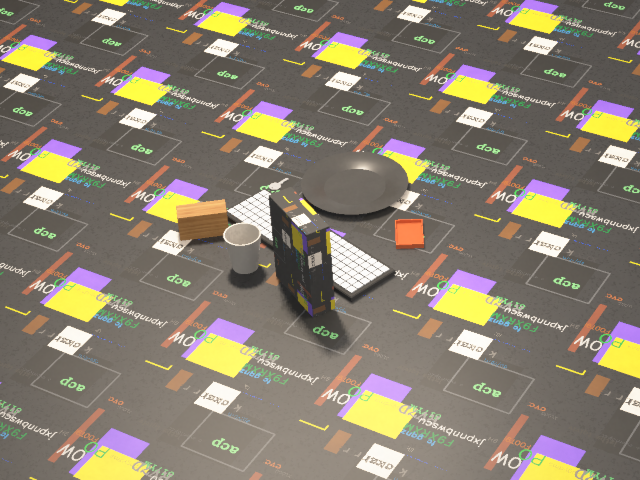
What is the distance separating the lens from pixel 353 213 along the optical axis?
3.69m

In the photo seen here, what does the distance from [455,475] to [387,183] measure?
0.93 m

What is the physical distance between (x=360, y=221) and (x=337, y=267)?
0.616ft

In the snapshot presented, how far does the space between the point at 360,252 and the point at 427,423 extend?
1.750ft

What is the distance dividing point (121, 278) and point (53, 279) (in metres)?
0.15

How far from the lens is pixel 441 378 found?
3.27 metres

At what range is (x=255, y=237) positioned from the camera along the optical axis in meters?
3.57

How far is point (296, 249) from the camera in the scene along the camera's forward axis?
11.097 feet

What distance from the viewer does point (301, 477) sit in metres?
3.08

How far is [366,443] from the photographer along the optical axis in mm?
3136

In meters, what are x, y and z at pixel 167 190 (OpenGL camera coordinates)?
(-0.355, 0.115, -3.828)

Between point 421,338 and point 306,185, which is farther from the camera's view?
point 306,185

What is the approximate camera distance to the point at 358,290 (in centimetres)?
347.7

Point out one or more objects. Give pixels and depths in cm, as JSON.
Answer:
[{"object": "cup", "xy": [243, 246], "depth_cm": 350.5}, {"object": "tray", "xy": [409, 233], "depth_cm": 364.0}]

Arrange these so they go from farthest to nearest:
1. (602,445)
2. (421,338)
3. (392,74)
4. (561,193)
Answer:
(392,74) > (561,193) > (421,338) > (602,445)

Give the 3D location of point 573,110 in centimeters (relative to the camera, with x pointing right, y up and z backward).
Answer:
(61.5, 31.4, -399.2)

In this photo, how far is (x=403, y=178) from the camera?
3785 millimetres

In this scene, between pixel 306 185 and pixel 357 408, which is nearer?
pixel 357 408
